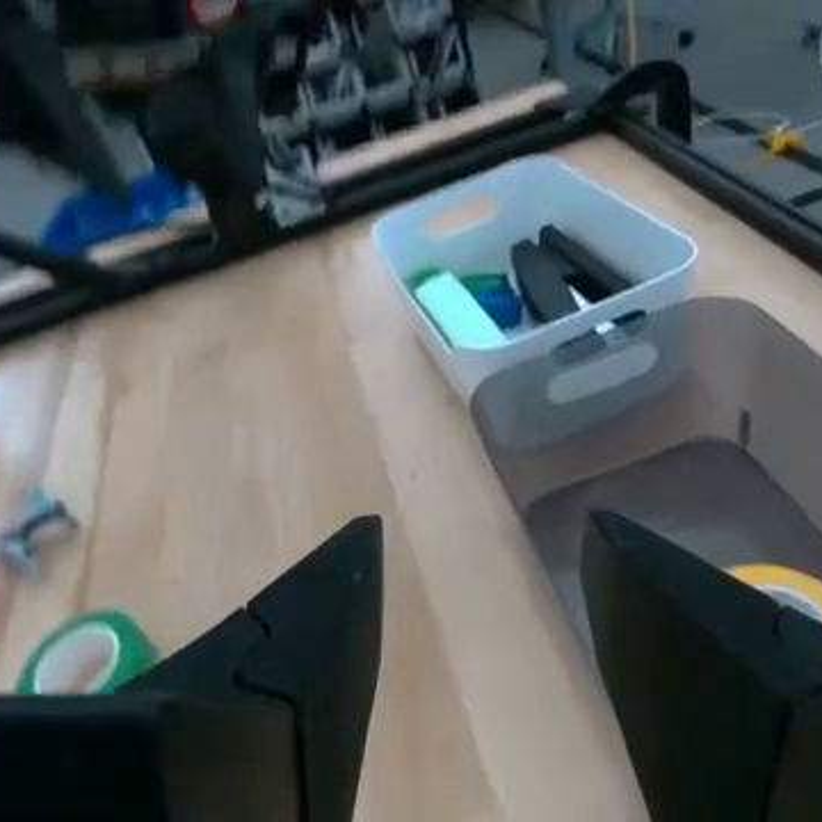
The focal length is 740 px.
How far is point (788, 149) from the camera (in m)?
2.489
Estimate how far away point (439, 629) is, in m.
0.345
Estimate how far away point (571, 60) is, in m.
3.250
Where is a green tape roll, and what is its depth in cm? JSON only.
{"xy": [94, 651], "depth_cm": 37.1}
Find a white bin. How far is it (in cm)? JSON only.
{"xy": [526, 195], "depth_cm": 52.7}
